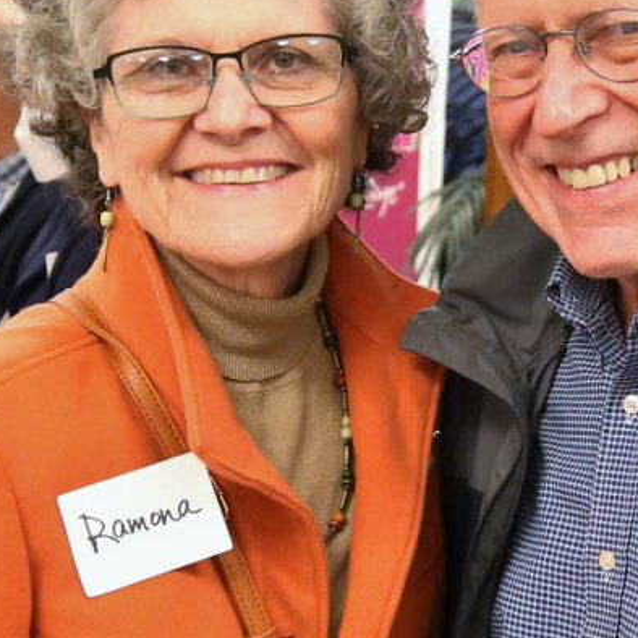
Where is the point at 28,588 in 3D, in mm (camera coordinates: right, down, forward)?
(-229, 213, 1148)

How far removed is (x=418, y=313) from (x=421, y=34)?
29 cm

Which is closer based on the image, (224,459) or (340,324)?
(224,459)

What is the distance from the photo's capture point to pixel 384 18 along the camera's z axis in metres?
1.42

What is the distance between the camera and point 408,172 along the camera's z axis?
4167 millimetres

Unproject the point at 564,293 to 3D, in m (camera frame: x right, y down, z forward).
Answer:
(0.24, -0.02, 1.39)

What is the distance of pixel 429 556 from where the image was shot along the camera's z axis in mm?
1413

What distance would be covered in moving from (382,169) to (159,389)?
47 centimetres

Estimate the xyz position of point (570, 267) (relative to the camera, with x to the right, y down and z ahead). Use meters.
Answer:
(0.24, -0.05, 1.39)

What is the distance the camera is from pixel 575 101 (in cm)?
125

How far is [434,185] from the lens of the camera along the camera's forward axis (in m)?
3.96

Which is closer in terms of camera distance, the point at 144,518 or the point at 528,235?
the point at 144,518

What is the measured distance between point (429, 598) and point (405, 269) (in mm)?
2890

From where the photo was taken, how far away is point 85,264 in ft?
9.01

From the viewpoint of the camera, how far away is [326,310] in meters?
1.53

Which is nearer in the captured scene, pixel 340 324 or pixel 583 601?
pixel 583 601

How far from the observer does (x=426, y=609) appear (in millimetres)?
1397

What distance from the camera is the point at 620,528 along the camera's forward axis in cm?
125

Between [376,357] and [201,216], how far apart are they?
0.25 m

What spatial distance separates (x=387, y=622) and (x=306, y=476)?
0.18m

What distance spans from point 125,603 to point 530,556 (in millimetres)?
386
